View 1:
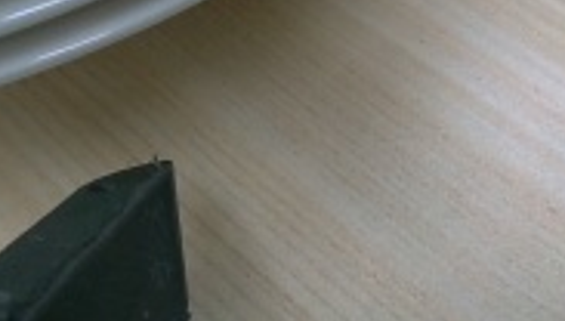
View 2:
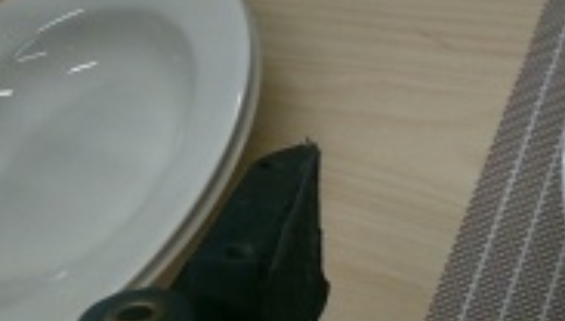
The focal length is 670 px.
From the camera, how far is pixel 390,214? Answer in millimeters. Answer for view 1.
Approx. 106 mm.

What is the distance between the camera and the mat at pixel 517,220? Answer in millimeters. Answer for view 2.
Approx. 226 mm.

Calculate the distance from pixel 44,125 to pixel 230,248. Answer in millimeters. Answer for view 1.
Approx. 41 mm.

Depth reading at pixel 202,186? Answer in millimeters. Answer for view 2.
Approx. 244 mm.

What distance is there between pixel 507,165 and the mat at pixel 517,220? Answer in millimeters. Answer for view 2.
Approx. 23 mm.

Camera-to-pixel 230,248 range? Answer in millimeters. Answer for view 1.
Approx. 108 mm.

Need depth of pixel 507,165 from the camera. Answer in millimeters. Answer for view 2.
Approx. 239 mm.

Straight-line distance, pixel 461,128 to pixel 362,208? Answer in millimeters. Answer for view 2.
Approx. 50 mm.

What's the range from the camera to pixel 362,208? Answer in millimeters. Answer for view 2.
Approx. 259 mm.

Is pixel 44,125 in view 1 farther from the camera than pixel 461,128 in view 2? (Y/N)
N.

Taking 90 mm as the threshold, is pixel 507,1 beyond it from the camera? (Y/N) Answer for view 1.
Y.

